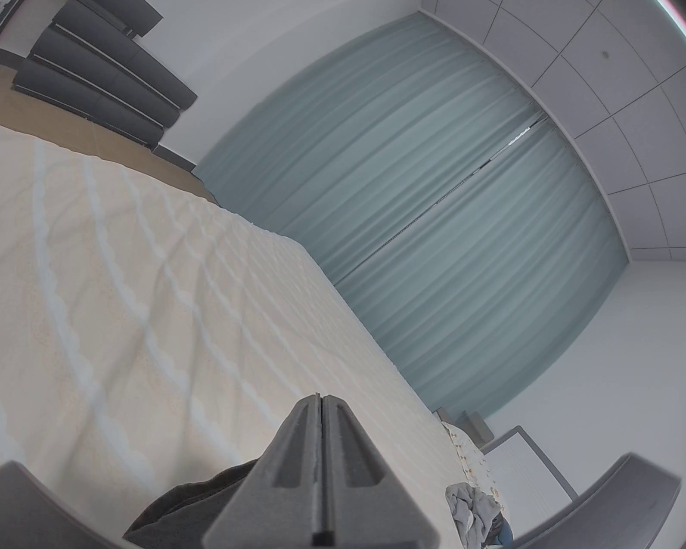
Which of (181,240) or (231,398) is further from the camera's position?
(181,240)

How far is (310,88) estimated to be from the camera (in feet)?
4.960

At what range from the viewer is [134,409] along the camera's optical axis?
0.348 feet

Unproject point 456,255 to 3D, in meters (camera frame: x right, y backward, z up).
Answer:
(0.779, -1.455, 0.135)

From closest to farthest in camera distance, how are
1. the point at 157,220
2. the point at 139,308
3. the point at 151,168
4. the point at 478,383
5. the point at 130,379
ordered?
1. the point at 130,379
2. the point at 139,308
3. the point at 157,220
4. the point at 151,168
5. the point at 478,383

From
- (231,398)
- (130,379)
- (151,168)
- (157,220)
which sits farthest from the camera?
(151,168)

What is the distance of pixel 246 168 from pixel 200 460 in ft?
6.381

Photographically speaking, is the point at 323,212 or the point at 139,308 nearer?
the point at 139,308

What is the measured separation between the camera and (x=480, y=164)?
55.67 inches

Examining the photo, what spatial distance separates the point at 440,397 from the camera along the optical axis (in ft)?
5.127

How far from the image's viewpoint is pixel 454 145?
142.1cm

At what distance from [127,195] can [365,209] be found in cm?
138.2

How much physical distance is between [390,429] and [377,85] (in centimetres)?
211.4

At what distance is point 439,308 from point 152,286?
158.7cm

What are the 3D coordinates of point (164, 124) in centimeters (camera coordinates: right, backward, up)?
(-133.9, -121.2, 119.0)

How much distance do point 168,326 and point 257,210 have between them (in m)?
1.593

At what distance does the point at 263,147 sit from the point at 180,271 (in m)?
1.737

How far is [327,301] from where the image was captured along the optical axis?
0.889 m

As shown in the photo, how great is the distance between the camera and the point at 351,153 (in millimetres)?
1491

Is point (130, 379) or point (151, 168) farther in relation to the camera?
point (151, 168)

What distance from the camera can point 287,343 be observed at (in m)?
0.389

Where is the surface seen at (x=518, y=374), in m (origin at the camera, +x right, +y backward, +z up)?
(1.459, -1.471, -0.789)

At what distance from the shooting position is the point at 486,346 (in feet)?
4.882
